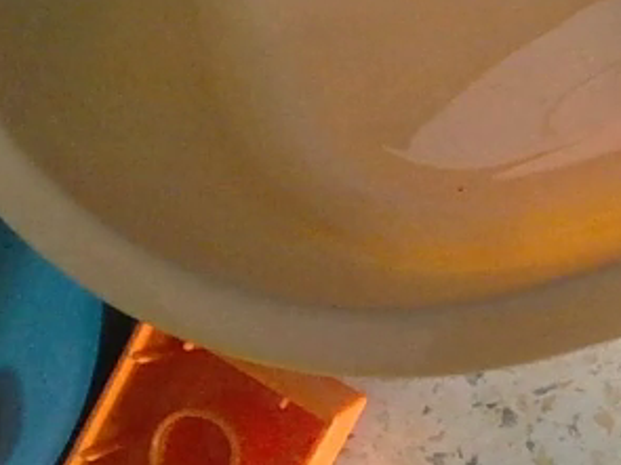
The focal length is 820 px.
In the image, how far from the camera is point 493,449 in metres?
0.128

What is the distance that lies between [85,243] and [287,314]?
1.9cm

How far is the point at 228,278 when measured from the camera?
0.073 metres

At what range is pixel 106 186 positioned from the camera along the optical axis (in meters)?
0.080

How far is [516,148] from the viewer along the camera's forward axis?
4.92 inches

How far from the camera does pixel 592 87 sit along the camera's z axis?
0.122 metres

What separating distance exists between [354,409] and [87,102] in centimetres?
6.0

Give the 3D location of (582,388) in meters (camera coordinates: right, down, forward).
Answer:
(0.043, 0.025, 0.124)

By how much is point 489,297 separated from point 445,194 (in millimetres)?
63

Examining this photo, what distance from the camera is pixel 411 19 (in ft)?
0.428

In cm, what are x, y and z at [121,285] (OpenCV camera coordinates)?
(-1.6, 0.5, 7.3)

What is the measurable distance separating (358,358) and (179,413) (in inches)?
2.29

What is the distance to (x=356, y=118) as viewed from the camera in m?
0.132

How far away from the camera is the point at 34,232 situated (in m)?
0.075

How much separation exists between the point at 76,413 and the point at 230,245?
2.00 inches

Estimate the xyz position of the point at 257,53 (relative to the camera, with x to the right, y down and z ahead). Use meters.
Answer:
(-0.008, -0.029, 0.135)

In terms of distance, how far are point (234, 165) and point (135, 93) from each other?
0.021 metres

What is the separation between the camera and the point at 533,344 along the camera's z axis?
0.063 m

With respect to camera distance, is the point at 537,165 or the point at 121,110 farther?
the point at 537,165

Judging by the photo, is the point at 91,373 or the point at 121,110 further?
the point at 91,373
